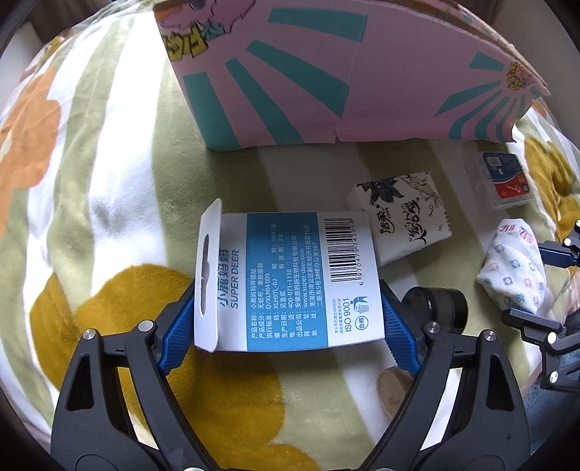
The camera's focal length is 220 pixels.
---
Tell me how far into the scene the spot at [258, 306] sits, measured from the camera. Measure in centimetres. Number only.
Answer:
8.7
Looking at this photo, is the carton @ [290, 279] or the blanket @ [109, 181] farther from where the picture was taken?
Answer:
blanket
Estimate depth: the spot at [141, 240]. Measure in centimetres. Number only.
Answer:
12.1
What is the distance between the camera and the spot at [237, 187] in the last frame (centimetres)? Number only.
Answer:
14.3
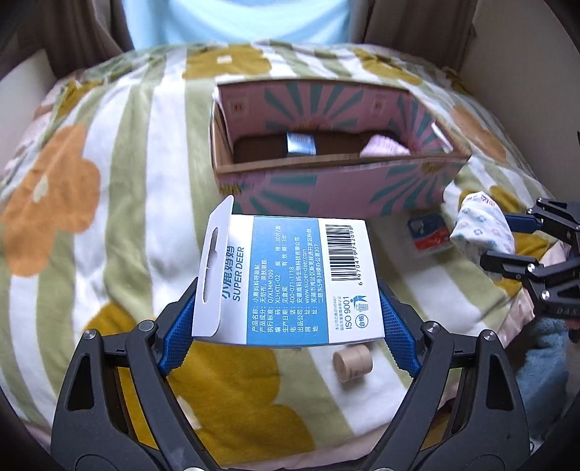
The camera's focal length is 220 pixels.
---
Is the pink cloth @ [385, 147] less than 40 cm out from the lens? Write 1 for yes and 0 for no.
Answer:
1
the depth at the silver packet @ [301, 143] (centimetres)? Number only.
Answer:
30.8
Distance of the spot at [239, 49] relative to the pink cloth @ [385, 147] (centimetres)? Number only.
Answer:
53.8
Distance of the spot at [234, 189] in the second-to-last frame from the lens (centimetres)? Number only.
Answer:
14.2
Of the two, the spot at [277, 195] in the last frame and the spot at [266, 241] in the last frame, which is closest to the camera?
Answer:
spot at [266, 241] in the last frame
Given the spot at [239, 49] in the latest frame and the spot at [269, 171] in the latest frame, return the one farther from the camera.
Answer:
spot at [239, 49] in the latest frame
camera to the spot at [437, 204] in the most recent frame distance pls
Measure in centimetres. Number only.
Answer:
29.5
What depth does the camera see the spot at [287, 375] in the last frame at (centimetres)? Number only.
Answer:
18.1
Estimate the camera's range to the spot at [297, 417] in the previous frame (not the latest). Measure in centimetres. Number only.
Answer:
9.8
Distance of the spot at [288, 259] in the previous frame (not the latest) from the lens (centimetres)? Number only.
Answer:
9.6
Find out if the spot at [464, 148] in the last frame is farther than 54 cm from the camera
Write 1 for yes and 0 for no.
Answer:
0
